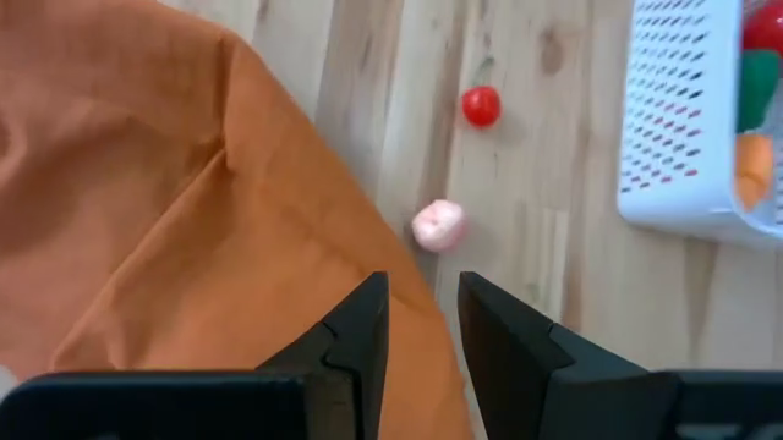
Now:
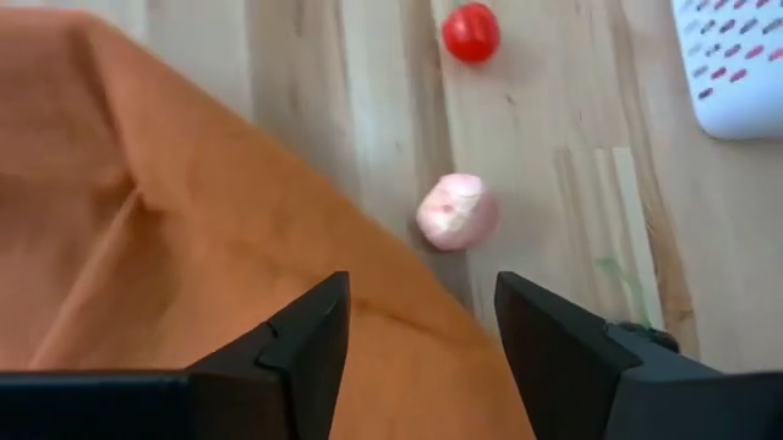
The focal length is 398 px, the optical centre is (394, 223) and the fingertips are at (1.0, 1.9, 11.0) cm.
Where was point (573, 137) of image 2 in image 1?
[531, 195]
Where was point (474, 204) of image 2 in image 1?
[453, 224]
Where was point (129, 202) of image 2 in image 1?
[215, 159]
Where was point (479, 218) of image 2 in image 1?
[454, 234]
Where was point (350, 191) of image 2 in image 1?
[369, 193]
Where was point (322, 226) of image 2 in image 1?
[350, 215]
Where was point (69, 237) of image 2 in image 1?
[167, 173]
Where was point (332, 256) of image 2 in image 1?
[351, 237]
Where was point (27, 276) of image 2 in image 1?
[135, 193]
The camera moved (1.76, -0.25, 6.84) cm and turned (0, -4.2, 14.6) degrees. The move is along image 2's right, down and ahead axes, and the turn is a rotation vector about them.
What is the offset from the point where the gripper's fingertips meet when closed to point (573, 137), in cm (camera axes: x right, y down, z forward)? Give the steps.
Match in image 1: (531, 195)
Lens distortion: small
Corrected for the turn = (531, 195) rotated by (0, 4.2, -14.6) degrees = (552, 156)
Shift in x = 552 - 573 = -21 px
Pixels from centre = 552 - 394 = 158 px
Depth = (focal length · move right - pixels from centre · move ahead) / shift = (398 · 1.76 - 158 · 6.84) / (-21) = (700.48 - 1080.72) / (-21) = -380.24 / (-21) = 18.1 cm
Right of the camera = (x - centre x) · depth / focal length = (573 - 394) · 18.1 / 398 = 8.1 cm
Down from the camera = (y - centre y) · depth / focal length = (137 - 223) · 18.1 / 398 = -3.9 cm
From the fingertips = (right, down, depth) - fingertips = (8.1, -3.9, 18.1) - (1.0, 1.9, 11.0) = (7.1, -5.8, 7.1) cm
Is that point where the fingertips would close? no
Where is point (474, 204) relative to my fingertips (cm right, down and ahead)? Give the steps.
Match in image 1: (453, 224)
Lens distortion: small
Corrected for the turn = (453, 224) rotated by (0, 4.2, -14.6) degrees = (481, 205)
Shift in x = 481 - 474 = 7 px, too small to triangulate
Depth by eye ≈ 15.4 cm
Right of the camera = (x - centre x) · depth / focal length = (474 - 394) · 15.4 / 398 = 3.1 cm
Down from the camera = (y - centre y) · depth / focal length = (204 - 223) · 15.4 / 398 = -0.7 cm
From the fingertips = (right, down, depth) - fingertips = (3.1, -0.7, 15.4) - (1.0, 1.9, 11.0) = (2.1, -2.6, 4.4) cm
Is that point where the fingertips would close? no
